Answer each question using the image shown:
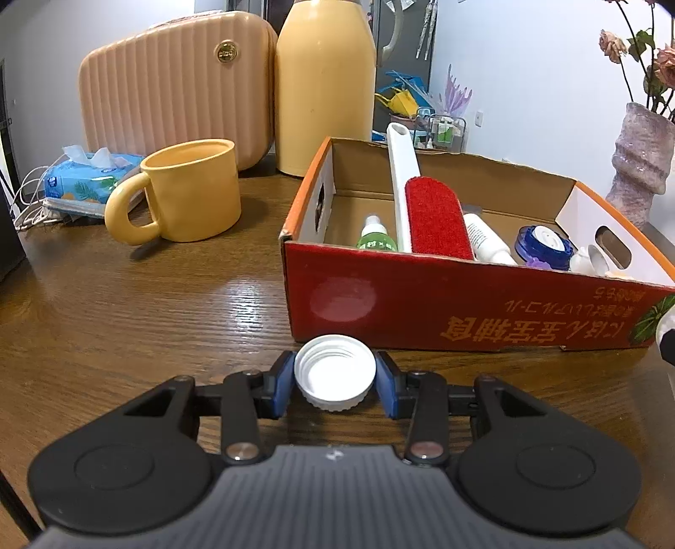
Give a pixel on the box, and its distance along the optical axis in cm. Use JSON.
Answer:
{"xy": [421, 303], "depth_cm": 15.7}

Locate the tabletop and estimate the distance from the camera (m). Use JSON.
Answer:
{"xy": [147, 303], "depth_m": 0.208}

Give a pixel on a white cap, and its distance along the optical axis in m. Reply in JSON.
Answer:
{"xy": [334, 371], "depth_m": 0.152}

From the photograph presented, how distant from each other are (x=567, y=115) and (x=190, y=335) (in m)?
1.285

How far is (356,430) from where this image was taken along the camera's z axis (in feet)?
0.474

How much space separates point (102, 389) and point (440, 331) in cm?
20.8

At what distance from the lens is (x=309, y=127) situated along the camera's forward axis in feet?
1.209

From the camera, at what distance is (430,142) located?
1818mm

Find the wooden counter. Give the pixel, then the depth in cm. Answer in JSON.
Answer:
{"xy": [126, 303], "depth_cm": 20.6}

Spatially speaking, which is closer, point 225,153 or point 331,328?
point 331,328

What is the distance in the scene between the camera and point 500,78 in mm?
1218

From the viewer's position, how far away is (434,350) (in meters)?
0.186

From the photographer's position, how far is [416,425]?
7.1 centimetres

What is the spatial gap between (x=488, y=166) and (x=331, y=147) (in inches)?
7.25

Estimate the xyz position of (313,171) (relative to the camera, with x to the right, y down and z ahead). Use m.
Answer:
(-0.016, -0.081, 0.221)

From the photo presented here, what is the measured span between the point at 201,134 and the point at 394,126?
0.250 meters

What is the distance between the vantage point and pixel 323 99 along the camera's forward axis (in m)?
0.346

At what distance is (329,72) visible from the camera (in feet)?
1.070

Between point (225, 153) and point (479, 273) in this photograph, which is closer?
point (479, 273)

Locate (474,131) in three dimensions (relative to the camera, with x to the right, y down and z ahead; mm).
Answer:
(825, -893, 1597)

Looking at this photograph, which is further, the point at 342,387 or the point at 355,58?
the point at 355,58
